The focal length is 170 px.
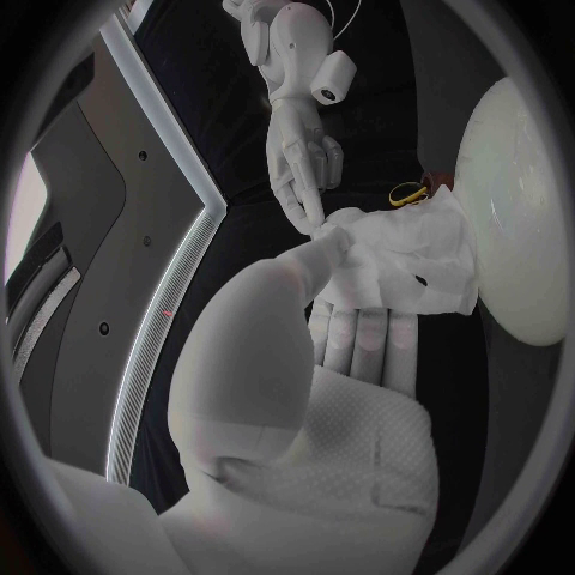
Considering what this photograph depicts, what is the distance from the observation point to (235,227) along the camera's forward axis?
1225 millimetres

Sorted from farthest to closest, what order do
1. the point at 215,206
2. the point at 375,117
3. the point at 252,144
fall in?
the point at 215,206
the point at 252,144
the point at 375,117

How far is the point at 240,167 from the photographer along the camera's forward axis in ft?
3.73

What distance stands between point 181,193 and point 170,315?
788 mm

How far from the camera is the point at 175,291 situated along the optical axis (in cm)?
109.2

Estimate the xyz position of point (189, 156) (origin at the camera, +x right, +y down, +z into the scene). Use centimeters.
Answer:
(-83.2, -88.4, 104.5)

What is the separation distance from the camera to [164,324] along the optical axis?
1022 millimetres

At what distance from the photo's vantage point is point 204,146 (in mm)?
1052

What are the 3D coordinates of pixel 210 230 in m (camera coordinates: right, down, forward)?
(-0.696, -0.405, 1.306)

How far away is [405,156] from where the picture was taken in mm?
724

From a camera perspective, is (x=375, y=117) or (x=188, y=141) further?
(x=188, y=141)

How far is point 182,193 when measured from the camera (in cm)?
107.6

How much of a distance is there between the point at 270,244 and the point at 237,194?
0.76 metres

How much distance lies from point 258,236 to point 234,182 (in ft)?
2.02

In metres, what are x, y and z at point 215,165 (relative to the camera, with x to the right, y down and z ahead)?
(-0.645, -0.852, 1.183)

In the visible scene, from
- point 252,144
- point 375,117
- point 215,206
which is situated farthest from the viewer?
point 215,206

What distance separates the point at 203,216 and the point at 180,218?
0.680ft

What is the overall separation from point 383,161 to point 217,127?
3.852 ft

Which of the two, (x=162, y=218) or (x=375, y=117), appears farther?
(x=162, y=218)

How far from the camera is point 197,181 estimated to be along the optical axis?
115.0 cm

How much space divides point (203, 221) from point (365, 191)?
1.27m

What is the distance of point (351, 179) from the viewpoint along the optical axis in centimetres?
92.3
